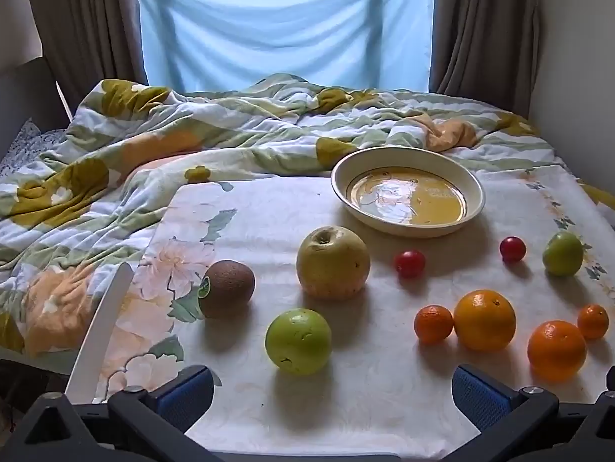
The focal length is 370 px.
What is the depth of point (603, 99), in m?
0.82
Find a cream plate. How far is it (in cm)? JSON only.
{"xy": [400, 191], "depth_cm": 47.6}
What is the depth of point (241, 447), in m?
0.25
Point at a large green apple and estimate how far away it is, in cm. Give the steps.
Position in the image: (333, 260)
Opposite edges: (296, 258), (369, 266)
Size in the image = sqrt((369 - 296)^2 + (266 - 258)^2) = 73 px
Physical size ≈ 6.7 cm
Distance = focal length * physical size / size in the image = 370 * 6.7 / 73 = 34.0 cm
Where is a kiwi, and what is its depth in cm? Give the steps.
Position in the image: (228, 283)
Opposite edges: (226, 259), (226, 315)
Size in the image = 315 - 259 = 56 px
Physical size ≈ 5.2 cm
Distance = focal length * physical size / size in the image = 370 * 5.2 / 56 = 34.4 cm
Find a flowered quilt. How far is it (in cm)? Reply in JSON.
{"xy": [26, 265], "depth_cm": 64.3}
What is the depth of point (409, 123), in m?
0.95
